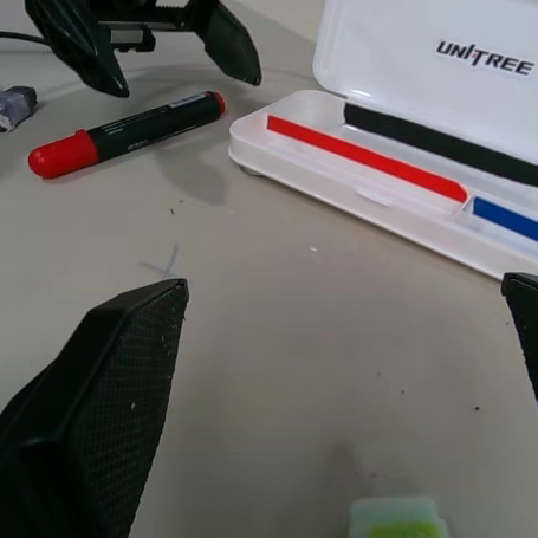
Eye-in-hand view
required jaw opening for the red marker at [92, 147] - 2 centimeters
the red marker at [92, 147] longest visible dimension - 13 centimeters
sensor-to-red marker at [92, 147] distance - 26 centimeters
